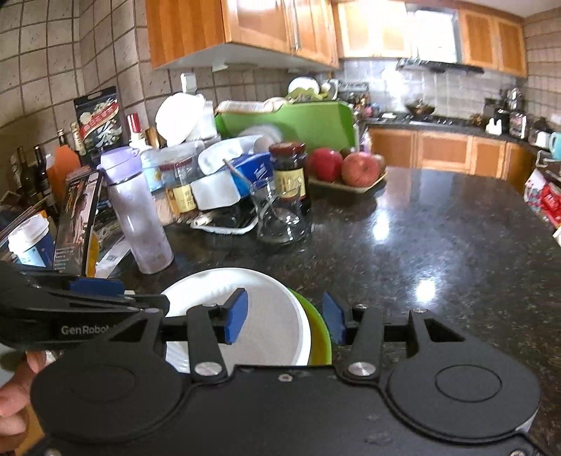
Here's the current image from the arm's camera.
<question>How far is pixel (488, 95) from me, looking through this camera? Write numbers in words.</question>
<answer>One thousand nine hundred twenty-four millimetres</answer>
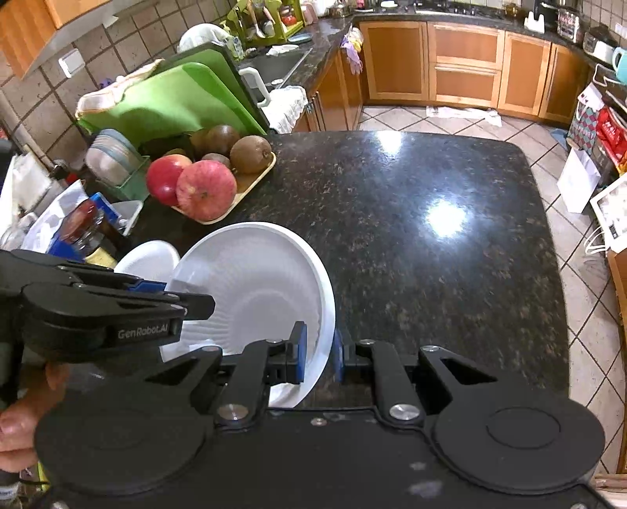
<question>How far is pixel (475, 219) from me, looking through this camera? Write numbers in words.</question>
<answer>Two hundred eighty-five millimetres</answer>
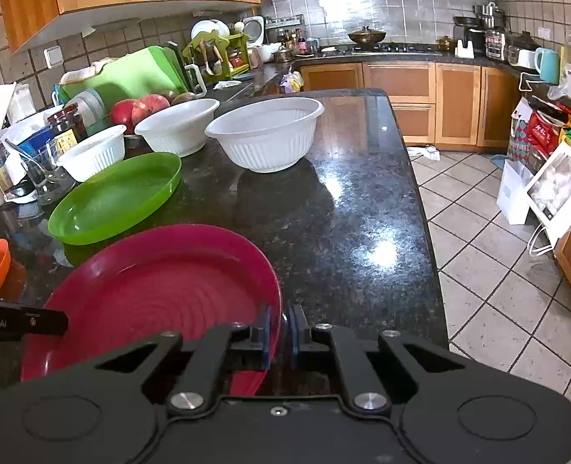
<question>How far is pixel (120, 175) from me, looking through this camera? Write numbers in words.</question>
<answer>Three hundred seventy millimetres</answer>
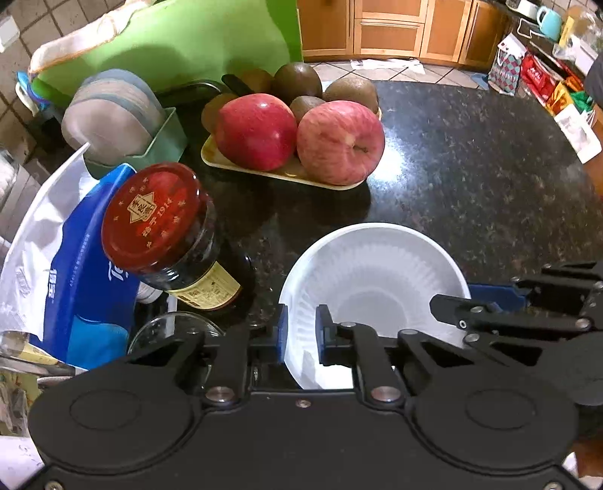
<question>How far is pixel (250, 272) from me, looking through this camera? Write numbers in words.</question>
<answer>Two hundred sixteen millimetres</answer>
